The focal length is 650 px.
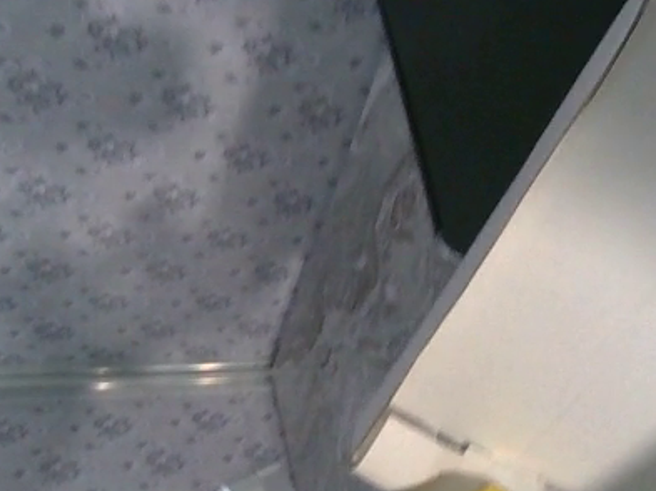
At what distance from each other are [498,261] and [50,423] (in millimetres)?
767

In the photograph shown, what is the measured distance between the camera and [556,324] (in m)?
0.217

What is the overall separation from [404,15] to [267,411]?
0.640 metres

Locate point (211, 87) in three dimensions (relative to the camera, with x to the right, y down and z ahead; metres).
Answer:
(-0.106, -0.141, 0.593)

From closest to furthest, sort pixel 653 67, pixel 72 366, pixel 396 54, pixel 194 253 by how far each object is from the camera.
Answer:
pixel 653 67
pixel 396 54
pixel 194 253
pixel 72 366

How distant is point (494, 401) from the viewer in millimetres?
250

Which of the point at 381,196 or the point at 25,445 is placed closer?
the point at 381,196

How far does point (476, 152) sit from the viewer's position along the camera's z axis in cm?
33.4

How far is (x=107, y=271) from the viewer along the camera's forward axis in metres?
0.735

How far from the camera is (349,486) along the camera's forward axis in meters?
0.644

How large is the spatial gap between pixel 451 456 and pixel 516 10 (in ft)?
0.654

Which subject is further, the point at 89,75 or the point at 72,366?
the point at 72,366

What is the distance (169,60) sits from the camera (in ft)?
1.854

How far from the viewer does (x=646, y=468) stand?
261 millimetres

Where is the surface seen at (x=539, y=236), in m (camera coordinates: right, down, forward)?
(0.061, -0.002, 0.195)

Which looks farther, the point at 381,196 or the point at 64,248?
the point at 64,248

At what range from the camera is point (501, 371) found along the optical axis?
23.7cm

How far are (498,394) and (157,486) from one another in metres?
0.659

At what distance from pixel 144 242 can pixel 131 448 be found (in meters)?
0.290

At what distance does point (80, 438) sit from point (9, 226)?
0.310 m

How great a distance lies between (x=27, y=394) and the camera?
0.826 metres

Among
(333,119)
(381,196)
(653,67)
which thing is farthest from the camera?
(333,119)

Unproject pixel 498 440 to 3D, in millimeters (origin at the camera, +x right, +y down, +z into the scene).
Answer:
(70, 80, 266)
